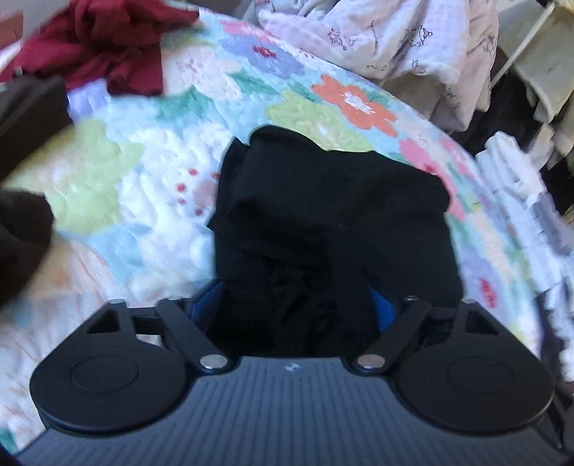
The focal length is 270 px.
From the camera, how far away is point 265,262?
0.501 ft

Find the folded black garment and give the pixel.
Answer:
[333,215]

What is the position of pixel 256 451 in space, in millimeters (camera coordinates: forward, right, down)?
(35, -6, 42)

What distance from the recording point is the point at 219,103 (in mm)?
253

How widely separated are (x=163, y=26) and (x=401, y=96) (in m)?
0.798

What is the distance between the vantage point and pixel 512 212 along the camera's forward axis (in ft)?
1.688

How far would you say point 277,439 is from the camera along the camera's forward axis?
1.52 inches

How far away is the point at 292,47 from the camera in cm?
48.0

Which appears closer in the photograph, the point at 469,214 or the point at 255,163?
the point at 255,163

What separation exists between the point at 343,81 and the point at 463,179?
330 mm

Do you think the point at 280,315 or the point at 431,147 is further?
the point at 431,147

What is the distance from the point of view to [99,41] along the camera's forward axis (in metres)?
0.189

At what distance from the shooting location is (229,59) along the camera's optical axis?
32.3 centimetres

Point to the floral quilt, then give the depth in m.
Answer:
[150, 200], 0.157 m

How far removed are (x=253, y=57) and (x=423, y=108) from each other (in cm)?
69.1

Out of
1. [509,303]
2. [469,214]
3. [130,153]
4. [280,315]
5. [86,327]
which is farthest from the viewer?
[469,214]

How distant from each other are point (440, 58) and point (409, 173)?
1.649ft

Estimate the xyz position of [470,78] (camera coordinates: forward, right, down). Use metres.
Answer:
(0.634, 0.589, -0.473)

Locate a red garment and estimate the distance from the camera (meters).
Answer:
(103,47), 0.198 meters

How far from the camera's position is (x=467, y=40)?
1.534 ft
